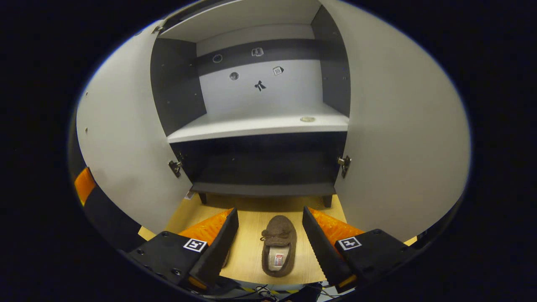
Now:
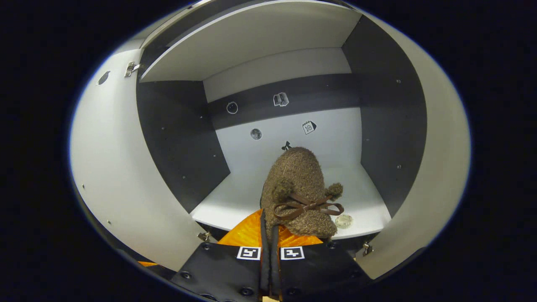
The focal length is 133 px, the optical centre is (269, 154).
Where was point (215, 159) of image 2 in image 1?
[195, 99]
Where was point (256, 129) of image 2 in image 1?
[235, 72]
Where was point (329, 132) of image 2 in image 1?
[294, 74]
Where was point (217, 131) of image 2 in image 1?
[200, 77]
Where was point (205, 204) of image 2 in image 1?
[181, 129]
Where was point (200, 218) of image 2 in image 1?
[175, 137]
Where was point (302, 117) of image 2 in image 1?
[273, 64]
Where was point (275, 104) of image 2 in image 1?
[252, 54]
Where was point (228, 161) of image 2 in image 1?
[206, 101]
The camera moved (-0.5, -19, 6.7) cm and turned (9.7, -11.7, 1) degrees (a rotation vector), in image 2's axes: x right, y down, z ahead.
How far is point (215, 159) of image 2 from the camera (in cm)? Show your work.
In image 1: (195, 99)
Lens distortion: too large to triangulate
Depth by eye ≈ 46.1 cm
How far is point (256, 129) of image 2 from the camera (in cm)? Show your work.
In image 1: (235, 72)
Lens distortion: too large to triangulate
Depth by eye ≈ 43.1 cm
